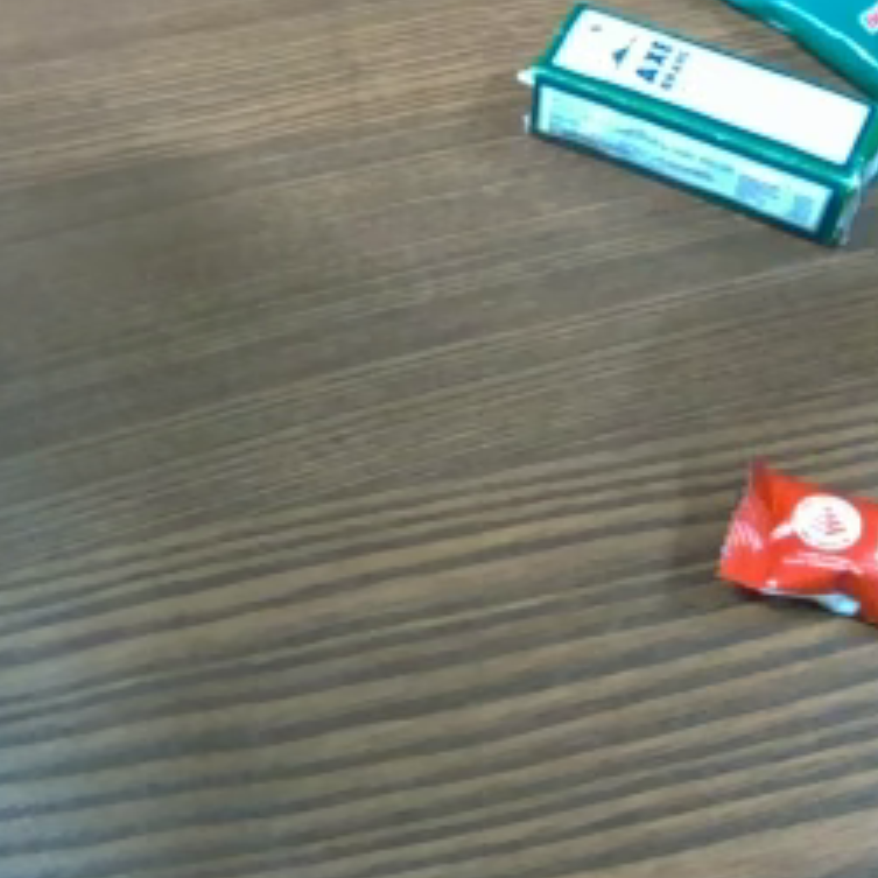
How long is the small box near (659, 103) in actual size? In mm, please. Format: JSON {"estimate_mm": 93}
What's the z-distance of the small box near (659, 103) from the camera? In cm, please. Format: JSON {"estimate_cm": 30.1}
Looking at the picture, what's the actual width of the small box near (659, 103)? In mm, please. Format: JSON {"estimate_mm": 36}
